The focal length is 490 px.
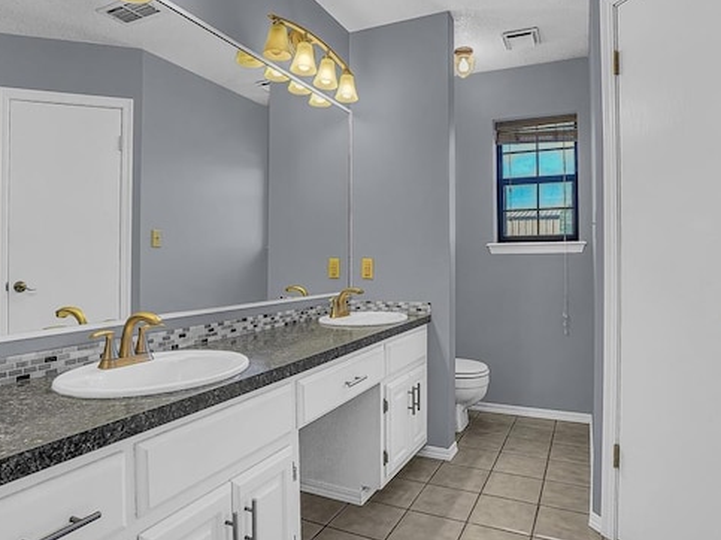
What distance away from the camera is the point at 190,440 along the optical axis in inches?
45.7

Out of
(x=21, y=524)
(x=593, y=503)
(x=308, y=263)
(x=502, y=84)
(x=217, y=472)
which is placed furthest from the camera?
(x=502, y=84)

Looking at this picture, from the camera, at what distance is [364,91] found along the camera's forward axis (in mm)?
2987

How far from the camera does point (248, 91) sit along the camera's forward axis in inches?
85.5

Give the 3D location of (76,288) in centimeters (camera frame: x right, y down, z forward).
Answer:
(-83, 5, 149)

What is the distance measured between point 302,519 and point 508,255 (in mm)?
2238

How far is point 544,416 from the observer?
3439 mm

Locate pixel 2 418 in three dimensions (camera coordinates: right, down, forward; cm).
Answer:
(-72, 30, 103)

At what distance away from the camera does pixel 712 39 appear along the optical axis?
1519mm

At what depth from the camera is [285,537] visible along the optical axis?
4.99 ft

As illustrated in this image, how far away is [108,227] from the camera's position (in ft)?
5.10

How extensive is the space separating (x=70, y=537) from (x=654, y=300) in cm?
183

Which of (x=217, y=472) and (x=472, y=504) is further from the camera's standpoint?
(x=472, y=504)

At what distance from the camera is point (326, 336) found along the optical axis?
2027 mm

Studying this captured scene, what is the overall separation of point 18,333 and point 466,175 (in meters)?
2.99

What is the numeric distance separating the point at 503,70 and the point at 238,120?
2.28 m

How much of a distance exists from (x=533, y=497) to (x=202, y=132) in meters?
2.19

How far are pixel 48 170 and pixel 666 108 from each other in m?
1.99

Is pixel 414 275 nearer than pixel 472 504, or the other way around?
pixel 472 504

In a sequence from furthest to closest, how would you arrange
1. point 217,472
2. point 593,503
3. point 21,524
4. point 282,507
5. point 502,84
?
point 502,84
point 593,503
point 282,507
point 217,472
point 21,524

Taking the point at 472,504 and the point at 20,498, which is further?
the point at 472,504

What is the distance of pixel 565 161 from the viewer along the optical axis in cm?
341

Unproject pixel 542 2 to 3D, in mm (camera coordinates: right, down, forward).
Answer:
(997, -1463, 2610)
